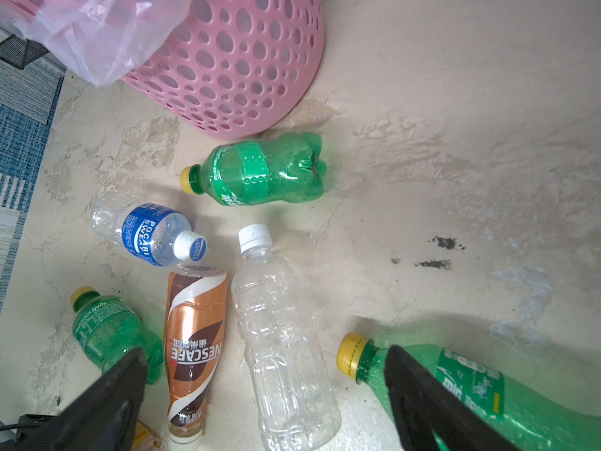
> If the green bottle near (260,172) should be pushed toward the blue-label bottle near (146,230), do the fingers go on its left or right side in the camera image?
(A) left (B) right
B
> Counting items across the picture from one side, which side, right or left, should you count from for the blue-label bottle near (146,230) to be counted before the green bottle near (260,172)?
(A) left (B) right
A
